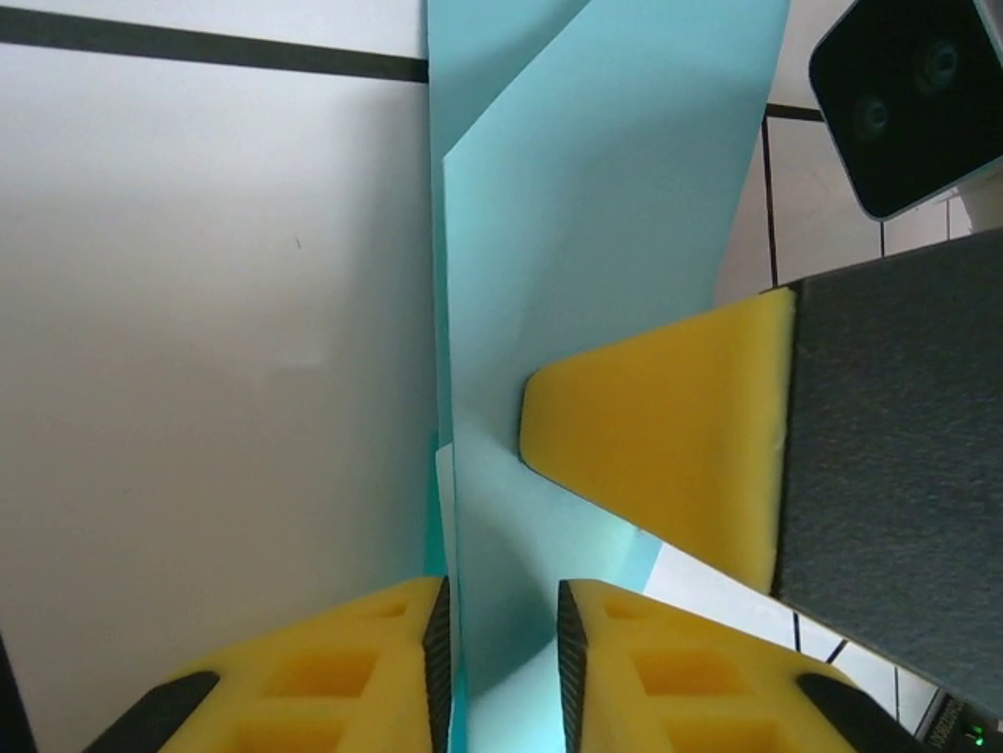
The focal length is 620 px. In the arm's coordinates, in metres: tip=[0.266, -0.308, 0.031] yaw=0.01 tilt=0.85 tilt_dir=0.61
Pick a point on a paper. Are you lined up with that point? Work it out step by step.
Paper: pixel (593, 124)
Spot straight below the gripper: (425, 572)
Error right in the picture ≈ 0.043 m
Error up in the picture ≈ 0.089 m
Picture right, in the arm's axes = (cos(yaw), sin(yaw)) = (cos(0.01), sin(0.01)) = (1.000, 0.010)
Picture up, in the arm's axes = (-sin(yaw), cos(yaw)) = (-0.010, 1.000)
Move = error right × picture right + error up × picture up = 0.043 × (1.000, 0.010) + 0.089 × (-0.010, 1.000) = (0.042, 0.089) m
Target = tip + move = (0.266, -0.308) + (0.042, 0.089) = (0.308, -0.219) m
Distance to move = √(0.042² + 0.089²) = 0.098 m
Lined up (within 0.02 m)? 0.098 ≥ 0.02, so no
